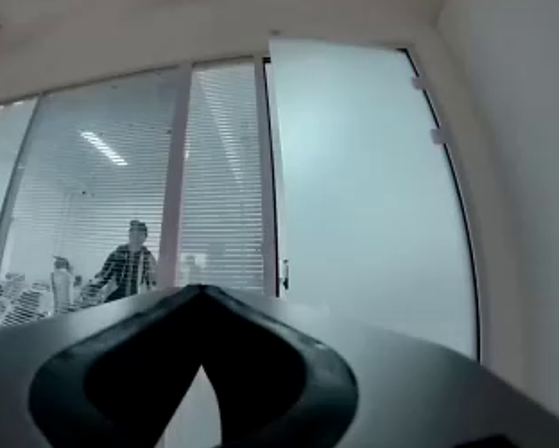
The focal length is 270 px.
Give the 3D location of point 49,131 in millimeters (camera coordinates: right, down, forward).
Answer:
(-1435, -513, 1237)

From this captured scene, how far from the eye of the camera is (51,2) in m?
1.462

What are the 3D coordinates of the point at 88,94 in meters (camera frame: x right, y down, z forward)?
(-1.195, -0.781, 1.290)

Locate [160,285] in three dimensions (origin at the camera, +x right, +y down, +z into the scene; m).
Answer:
(-0.494, 0.284, 1.112)

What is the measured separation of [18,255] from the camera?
3.603ft

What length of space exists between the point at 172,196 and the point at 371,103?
1.030 metres

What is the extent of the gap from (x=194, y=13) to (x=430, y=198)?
5.953 ft

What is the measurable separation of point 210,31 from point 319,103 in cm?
95.8

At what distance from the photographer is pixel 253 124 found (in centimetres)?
126.5

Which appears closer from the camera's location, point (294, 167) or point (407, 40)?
point (294, 167)

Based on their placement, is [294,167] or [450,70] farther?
[450,70]

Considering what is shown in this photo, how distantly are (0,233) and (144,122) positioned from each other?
113.7 centimetres

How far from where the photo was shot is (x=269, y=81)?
1.330 meters

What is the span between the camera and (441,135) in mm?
1259

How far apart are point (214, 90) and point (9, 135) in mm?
1550

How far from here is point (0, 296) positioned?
1052 mm

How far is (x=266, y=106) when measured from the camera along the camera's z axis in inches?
50.53

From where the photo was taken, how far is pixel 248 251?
1.157 m

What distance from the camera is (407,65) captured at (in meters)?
1.360

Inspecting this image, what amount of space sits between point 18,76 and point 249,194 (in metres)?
2.228

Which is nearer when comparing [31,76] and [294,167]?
[294,167]
